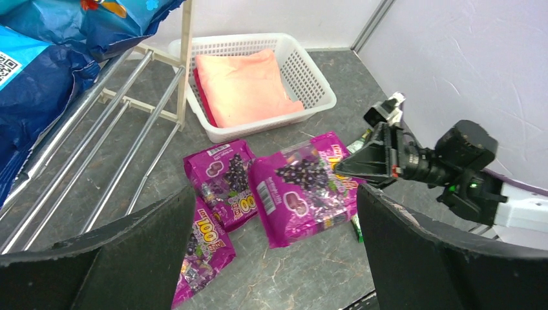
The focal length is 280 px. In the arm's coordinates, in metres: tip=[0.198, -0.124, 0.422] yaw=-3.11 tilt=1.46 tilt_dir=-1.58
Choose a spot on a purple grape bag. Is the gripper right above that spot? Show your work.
Purple grape bag: pixel (307, 201)
Where the gripper would land: (207, 286)
Gap right in the picture ≈ 0.112 m
Gap up in the picture ≈ 0.093 m
Picture right, in the arm's axes = (cos(yaw), sin(yaw)) = (cos(-3.11), sin(-3.11)) = (-1.000, -0.032)
Picture up, in the arm's axes = (-sin(yaw), cos(yaw)) = (0.032, -1.000)
Move = gap right × picture right + gap up × picture up = 0.112 × (-1.000, -0.032) + 0.093 × (0.032, -1.000) = (-0.109, -0.097) m
New position = tip + move = (0.198, -0.124) + (-0.109, -0.097) = (0.089, -0.221) m
Length of the move = √((-0.109)² + (-0.097)²) = 0.146 m
Lined up (within 0.02 m)? 0.146 ≥ 0.02, so no
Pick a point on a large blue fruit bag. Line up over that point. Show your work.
Large blue fruit bag: pixel (48, 72)
Where the gripper would land: (207, 286)
Gap right in the picture ≈ -0.145 m
Gap up in the picture ≈ 0.081 m
Picture right, in the arm's axes = (cos(yaw), sin(yaw)) = (cos(-3.11), sin(-3.11)) = (-1.000, -0.032)
Picture up, in the arm's axes = (-sin(yaw), cos(yaw)) = (0.032, -1.000)
Move = gap right × picture right + gap up × picture up = -0.145 × (-1.000, -0.032) + 0.081 × (0.032, -1.000) = (0.148, -0.076) m
New position = tip + move = (0.198, -0.124) + (0.148, -0.076) = (0.346, -0.200) m
Length of the move = √(0.148² + (-0.076)²) = 0.166 m
Lined up already (within 0.02 m)? 0.166 ≥ 0.02, so no
